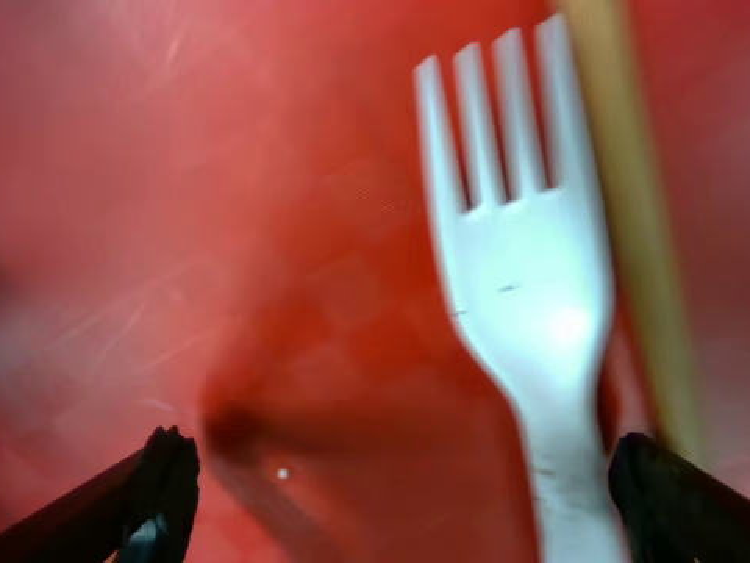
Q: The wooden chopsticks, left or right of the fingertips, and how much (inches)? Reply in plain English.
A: 1.4in right, more or less.
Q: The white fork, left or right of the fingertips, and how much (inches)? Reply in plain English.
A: 0.8in right, more or less.
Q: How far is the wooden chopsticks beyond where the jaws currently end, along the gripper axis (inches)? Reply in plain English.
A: Looks like 0.3in.
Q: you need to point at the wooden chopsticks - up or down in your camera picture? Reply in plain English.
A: Up in the wrist-cam view.
